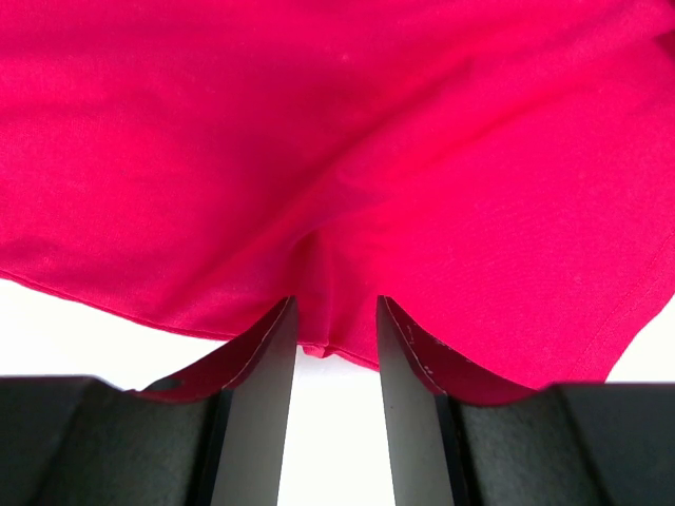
> depth from camera for pixel (76, 304)
Round it. Don't use digits.
Sixteen centimetres.
> Range to pixel (186, 287)? Round it. Don't use digits.
Sixteen centimetres.
> Which of the two, pixel (391, 333) or pixel (13, 255), is further from the camera?
Pixel (13, 255).
> quick q: pixel (200, 241) under 11 centimetres from the cam?
No.
> How far back from the lens is pixel (180, 179)? Round it. Don't use digits.
Sixteen centimetres.
